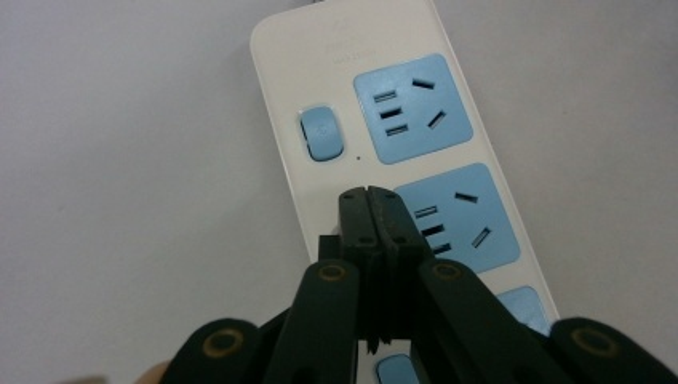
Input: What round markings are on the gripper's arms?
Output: There are brass-coloured rings on the arms.
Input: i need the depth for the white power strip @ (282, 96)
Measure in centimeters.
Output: Relative to the camera, the white power strip @ (282, 96) sits at a depth of 12.5cm.
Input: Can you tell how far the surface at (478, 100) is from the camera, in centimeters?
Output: The range from the camera to the surface at (478, 100) is 15.4cm.
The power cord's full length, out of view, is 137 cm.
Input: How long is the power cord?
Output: The power cord is 137 cm long.
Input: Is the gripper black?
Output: Yes, the gripper is black.
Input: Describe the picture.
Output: A dark gripper reaches over a white power strip with blue socket panels, lying on a plain pale grey surface.
